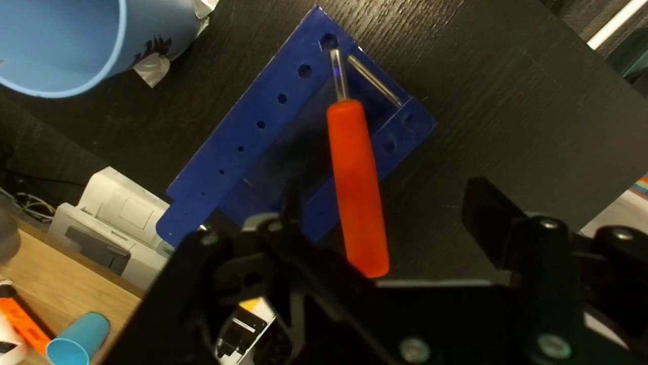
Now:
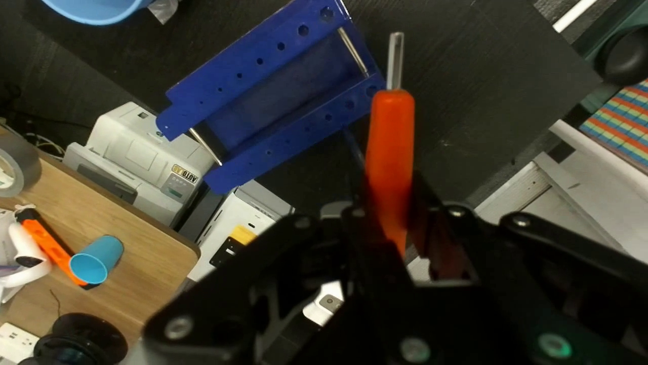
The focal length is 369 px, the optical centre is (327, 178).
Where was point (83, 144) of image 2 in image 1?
[74, 204]
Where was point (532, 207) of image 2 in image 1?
hidden
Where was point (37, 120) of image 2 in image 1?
[29, 180]
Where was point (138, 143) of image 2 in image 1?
[133, 201]
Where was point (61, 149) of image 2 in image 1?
[52, 209]
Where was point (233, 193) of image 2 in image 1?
hidden
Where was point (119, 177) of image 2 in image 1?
[111, 238]
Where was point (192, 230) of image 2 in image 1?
hidden
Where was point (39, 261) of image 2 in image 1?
[13, 346]
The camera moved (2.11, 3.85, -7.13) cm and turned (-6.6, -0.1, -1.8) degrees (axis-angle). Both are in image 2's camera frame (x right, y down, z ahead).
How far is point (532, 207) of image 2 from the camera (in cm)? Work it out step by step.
In image 1: hidden, so can't triangulate
Depth ≈ 153.0 cm
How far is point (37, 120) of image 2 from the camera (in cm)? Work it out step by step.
In image 1: (29, 180)
Lens distortion: small
Without the rotation = (29, 180) rotated by (6.6, 0.1, 1.8) degrees = (29, 128)
Parallax in x = 29 - 37 = -8 px, too small to triangulate
Depth ≈ 151.2 cm
